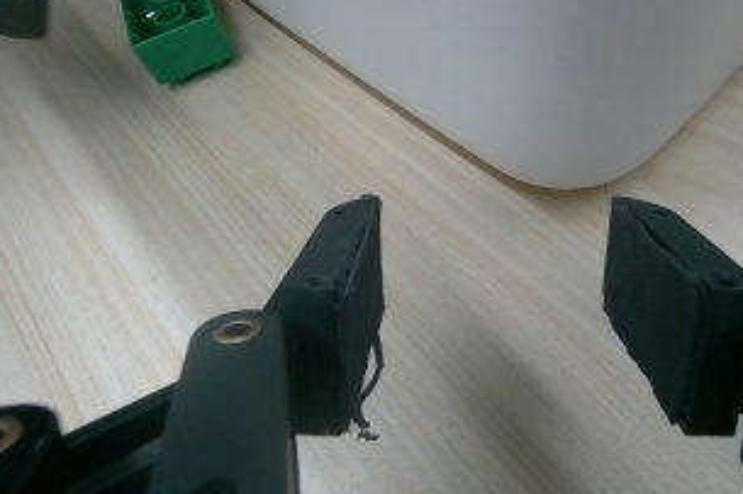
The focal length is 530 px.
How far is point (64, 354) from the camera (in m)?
0.153
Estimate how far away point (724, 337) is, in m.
0.069
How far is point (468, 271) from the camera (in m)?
0.152
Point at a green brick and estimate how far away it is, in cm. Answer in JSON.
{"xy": [179, 42], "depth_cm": 19.5}
